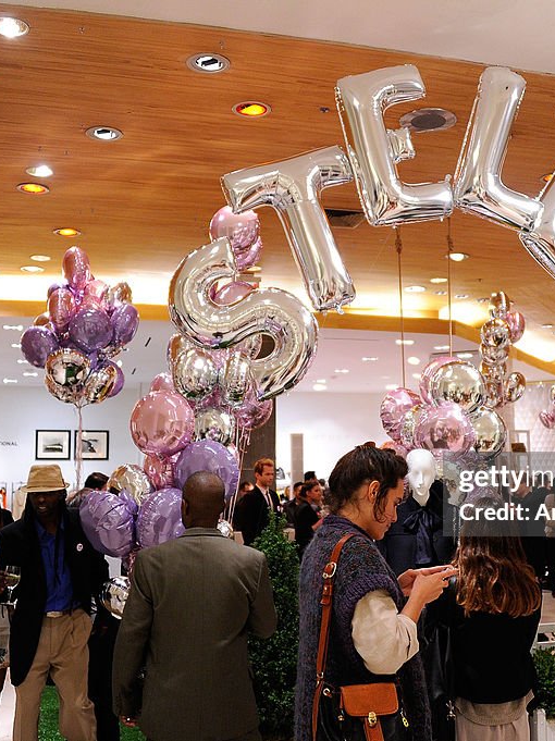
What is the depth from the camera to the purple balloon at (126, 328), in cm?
597.3
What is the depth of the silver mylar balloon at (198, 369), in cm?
465.2
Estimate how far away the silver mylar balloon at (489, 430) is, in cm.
669.1
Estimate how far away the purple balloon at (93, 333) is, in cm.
582.0
